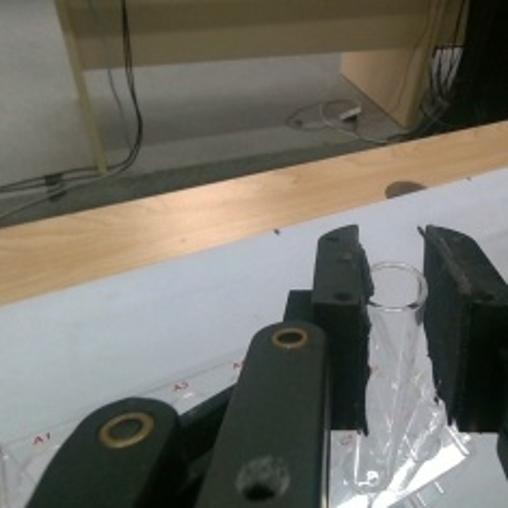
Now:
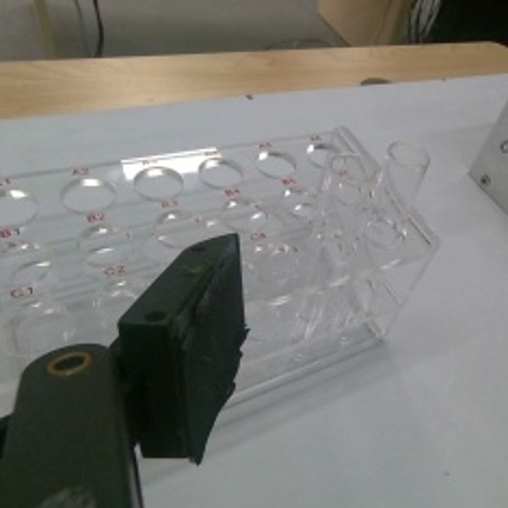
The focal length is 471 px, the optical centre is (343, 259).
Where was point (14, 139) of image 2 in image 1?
[58, 314]
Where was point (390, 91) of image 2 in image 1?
[415, 202]
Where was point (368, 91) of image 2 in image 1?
[394, 205]
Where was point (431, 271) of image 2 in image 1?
hidden
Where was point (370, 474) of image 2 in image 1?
out of view
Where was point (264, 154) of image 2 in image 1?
hidden
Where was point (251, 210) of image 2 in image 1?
hidden
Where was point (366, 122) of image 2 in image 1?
[393, 242]
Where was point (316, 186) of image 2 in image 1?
hidden
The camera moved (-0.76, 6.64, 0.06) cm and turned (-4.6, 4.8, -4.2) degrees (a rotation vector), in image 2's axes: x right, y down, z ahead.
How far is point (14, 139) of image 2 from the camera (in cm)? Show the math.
Match in image 1: (58, 314)
Lens distortion: small
Without the rotation = (58, 314) rotated by (4.6, -4.8, 4.2) degrees = (0, 254)
Parallax in y = 254 − 139 = 115 px
Pixels from centre = 254 − 259 = -5 px
Depth = (focal length × move down − pixels from centre × move ahead) ÷ parallax = (471 × 6.64 − (-5) × 0.06) ÷ 115 = (3127.44 − (-0.3)) ÷ 115 = 3127.74 ÷ 115 = 27.2 cm
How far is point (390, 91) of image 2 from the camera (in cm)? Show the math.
Match in image 1: (415, 202)
Lens distortion: small
Without the rotation = (415, 202) rotated by (4.6, -4.8, 4.2) degrees = (381, 168)
Parallax in y = 168 − 91 = 77 px
Pixels from centre = 168 − 259 = -91 px
Depth = (focal length × move down − pixels from centre × move ahead) ÷ parallax = (471 × 6.64 − (-91) × 0.06) ÷ 77 = (3127.44 − (-5.46)) ÷ 77 = 3132.9 ÷ 77 = 40.7 cm
